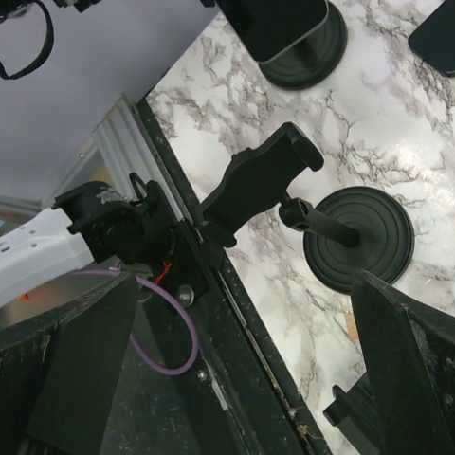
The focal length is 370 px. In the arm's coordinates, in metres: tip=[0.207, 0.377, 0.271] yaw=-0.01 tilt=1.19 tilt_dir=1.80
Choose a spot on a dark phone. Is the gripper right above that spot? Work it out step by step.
Dark phone: at (269, 26)
Going straight down, the gripper lands at: (387, 303)
Error right in the image ≈ -0.032 m
Error up in the image ≈ 0.207 m
Image right, in the arm's axes = (cos(yaw), sin(yaw)) = (cos(-0.01), sin(-0.01)) = (1.000, -0.010)
Image up, in the arm's axes = (-sin(yaw), cos(yaw)) = (0.010, 1.000)
Move = error right × image right + error up × image up = -0.032 × (1.000, -0.010) + 0.207 × (0.010, 1.000) = (-0.030, 0.207) m
Goal = tip + move = (0.207, 0.377) + (-0.030, 0.207) = (0.177, 0.584) m
Length of the move = √((-0.030)² + 0.207²) = 0.209 m
Lined up (within 0.02 m)? 0.209 ≥ 0.02, so no
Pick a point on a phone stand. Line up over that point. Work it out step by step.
Phone stand: at (357, 229)
Going straight down, the gripper lands at: (387, 303)
Error right in the image ≈ -0.019 m
Error up in the image ≈ 0.073 m
Image right, in the arm's axes = (cos(yaw), sin(yaw)) = (cos(-0.01), sin(-0.01)) = (1.000, -0.010)
Image up, in the arm's axes = (-sin(yaw), cos(yaw)) = (0.010, 1.000)
Move = error right × image right + error up × image up = -0.019 × (1.000, -0.010) + 0.073 × (0.010, 1.000) = (-0.018, 0.073) m
Goal = tip + move = (0.207, 0.377) + (-0.018, 0.073) = (0.189, 0.450) m
Length of the move = √((-0.018)² + 0.073²) = 0.075 m
Lined up to begin with (within 0.02 m)? 0.075 ≥ 0.02, so no
